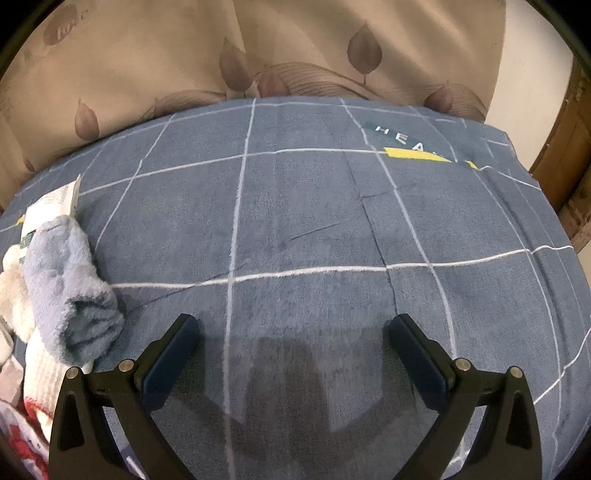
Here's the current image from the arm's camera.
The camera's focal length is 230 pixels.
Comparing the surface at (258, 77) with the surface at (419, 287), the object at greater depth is the surface at (258, 77).
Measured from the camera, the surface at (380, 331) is 10.6 cm away.
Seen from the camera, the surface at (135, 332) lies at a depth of 10.3 cm.
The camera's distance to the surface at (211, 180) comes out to 17.1 cm.
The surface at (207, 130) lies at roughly 22.5 cm from the camera.
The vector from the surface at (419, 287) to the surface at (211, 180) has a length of 17.0 cm.
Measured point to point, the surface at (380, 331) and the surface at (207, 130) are 26.1 cm apart.
